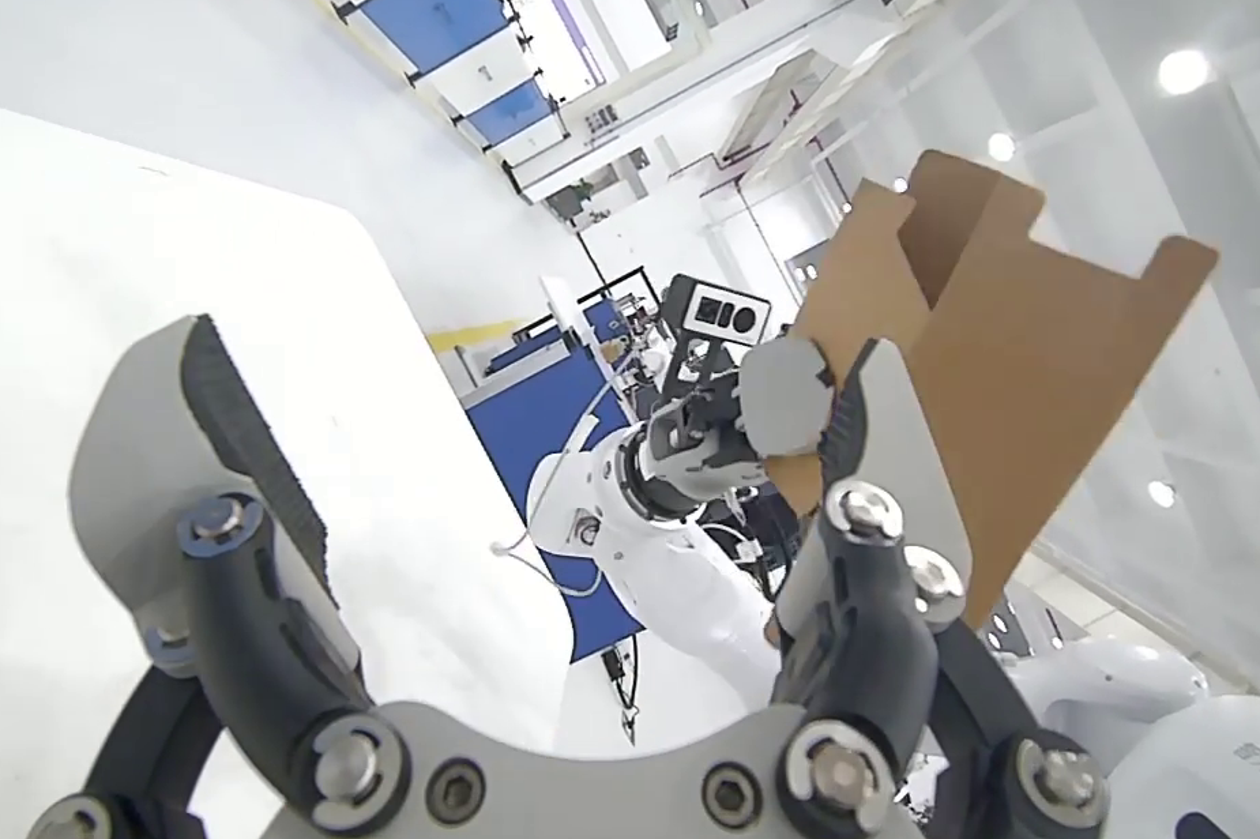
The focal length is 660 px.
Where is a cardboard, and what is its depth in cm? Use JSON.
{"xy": [1026, 345], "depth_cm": 24.7}
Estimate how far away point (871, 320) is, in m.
0.29
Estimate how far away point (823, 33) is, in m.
5.58
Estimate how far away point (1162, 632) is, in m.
5.33
